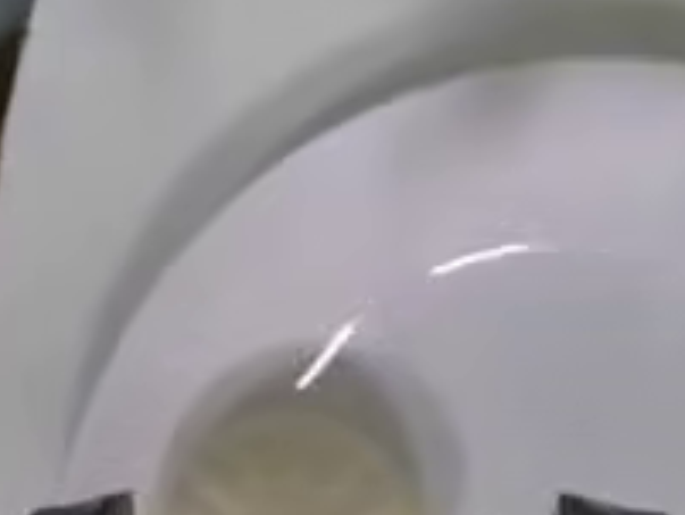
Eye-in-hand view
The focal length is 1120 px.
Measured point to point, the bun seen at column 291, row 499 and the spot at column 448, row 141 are 0.115 metres apart.
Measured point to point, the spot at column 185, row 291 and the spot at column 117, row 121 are 0.059 metres apart.
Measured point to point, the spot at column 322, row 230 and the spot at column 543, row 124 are 0.069 metres apart.
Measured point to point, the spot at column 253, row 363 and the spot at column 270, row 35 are 0.098 metres apart.
